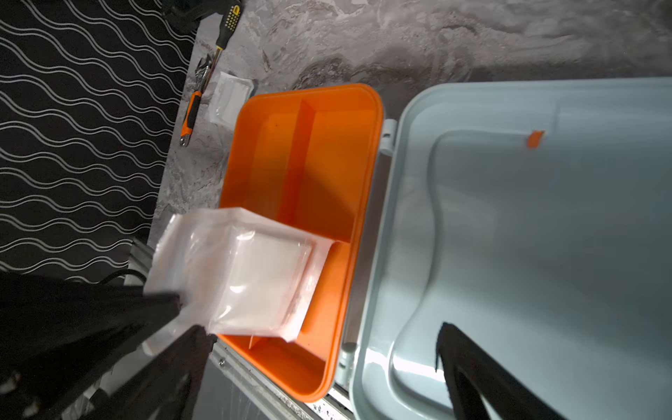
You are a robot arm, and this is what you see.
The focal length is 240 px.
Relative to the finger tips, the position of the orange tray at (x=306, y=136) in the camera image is higher.
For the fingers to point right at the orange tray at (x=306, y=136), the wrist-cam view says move up.
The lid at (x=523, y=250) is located 5 in from the end effector's fingertips.
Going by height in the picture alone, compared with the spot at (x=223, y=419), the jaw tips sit higher.
